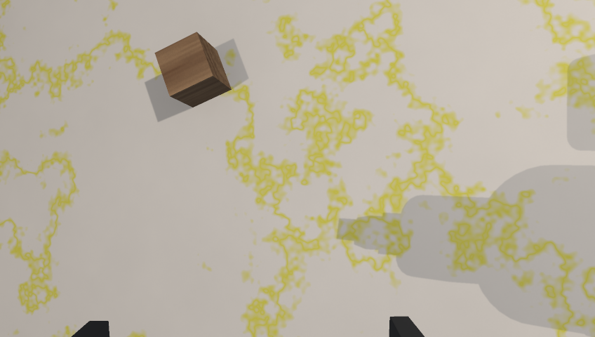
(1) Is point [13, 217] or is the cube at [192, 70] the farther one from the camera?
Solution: Point [13, 217].
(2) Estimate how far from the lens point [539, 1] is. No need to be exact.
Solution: Approximately 212 mm.
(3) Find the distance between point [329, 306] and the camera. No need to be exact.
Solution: Approximately 224 mm.
